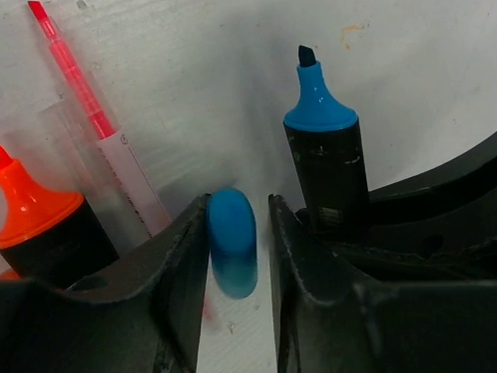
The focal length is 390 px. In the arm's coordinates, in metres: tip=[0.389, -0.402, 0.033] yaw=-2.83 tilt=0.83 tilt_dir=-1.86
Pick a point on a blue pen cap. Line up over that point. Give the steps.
Blue pen cap: pixel (232, 241)
Going straight down, the gripper lands at: (223, 187)
Error right in the picture ≈ -0.016 m, after correcting for the viewing angle (in raw pixels, the point is right of the landing spot)
Error up in the picture ≈ -0.004 m
Picture right, in the arm's axes = (cos(yaw), sin(yaw)) = (cos(-2.83), sin(-2.83)) = (-0.952, -0.307)
Picture up, in the arm's axes = (-sin(yaw), cos(yaw)) = (0.307, -0.952)
Move = error right × picture right + error up × picture up = -0.016 × (-0.952, -0.307) + (-0.004) × (0.307, -0.952) = (0.014, 0.009) m
New position = tip + move = (0.389, -0.402) + (0.014, 0.009) = (0.403, -0.393) m
Length of the move = √(0.014² + 0.009²) = 0.017 m
Lined up to begin with (within 0.02 m)? 0.017 < 0.02, so yes
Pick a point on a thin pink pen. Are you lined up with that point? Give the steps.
Thin pink pen: pixel (92, 114)
Going straight down, the gripper lands at: (223, 187)
Error right in the picture ≈ -0.050 m
Error up in the picture ≈ 0.035 m
Picture right, in the arm's axes = (cos(yaw), sin(yaw)) = (cos(-2.83), sin(-2.83)) = (-0.952, -0.307)
Picture up, in the arm's axes = (-sin(yaw), cos(yaw)) = (0.307, -0.952)
Move = error right × picture right + error up × picture up = -0.050 × (-0.952, -0.307) + 0.035 × (0.307, -0.952) = (0.058, -0.018) m
New position = tip + move = (0.389, -0.402) + (0.058, -0.018) = (0.447, -0.420) m
Length of the move = √(0.058² + (-0.018)²) = 0.061 m
Lined up (within 0.02 m)? 0.061 ≥ 0.02, so no
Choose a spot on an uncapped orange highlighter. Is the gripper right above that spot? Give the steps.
Uncapped orange highlighter: pixel (36, 217)
Going straight down, the gripper lands at: (223, 187)
Error right in the picture ≈ -0.068 m
Error up in the picture ≈ 0.006 m, after correcting for the viewing angle (in raw pixels, the point is below the landing spot)
Picture right, in the arm's axes = (cos(yaw), sin(yaw)) = (cos(-2.83), sin(-2.83)) = (-0.952, -0.307)
Picture up, in the arm's axes = (-sin(yaw), cos(yaw)) = (0.307, -0.952)
Move = error right × picture right + error up × picture up = -0.068 × (-0.952, -0.307) + 0.006 × (0.307, -0.952) = (0.067, 0.015) m
New position = tip + move = (0.389, -0.402) + (0.067, 0.015) = (0.456, -0.387) m
Length of the move = √(0.067² + 0.015²) = 0.069 m
Lined up (within 0.02 m)? 0.069 ≥ 0.02, so no
